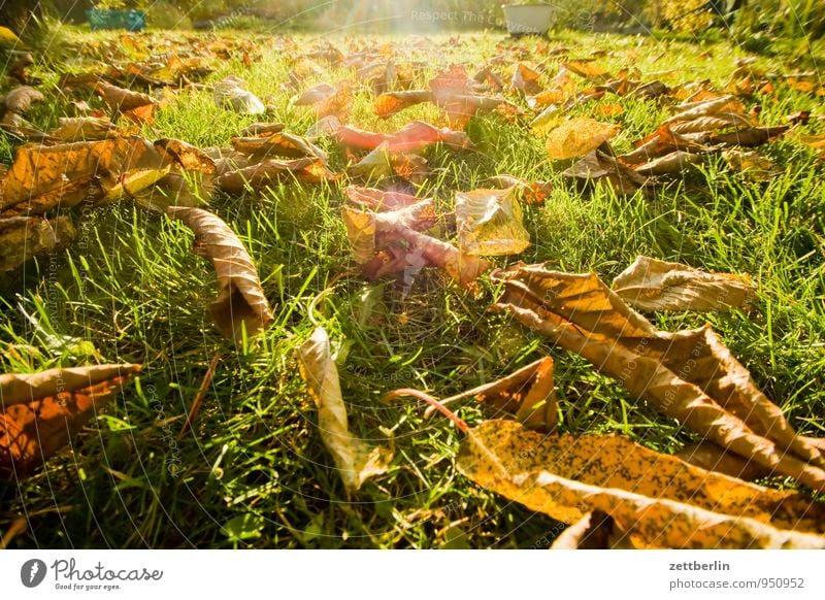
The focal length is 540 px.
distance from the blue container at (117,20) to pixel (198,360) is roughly 4.90 m
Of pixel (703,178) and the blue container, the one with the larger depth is the blue container.
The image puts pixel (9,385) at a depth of 0.85 m.
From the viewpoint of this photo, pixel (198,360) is 1.11 m away.
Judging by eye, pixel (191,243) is 1.33 m from the camera.
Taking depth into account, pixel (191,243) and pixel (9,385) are 0.56 m apart.
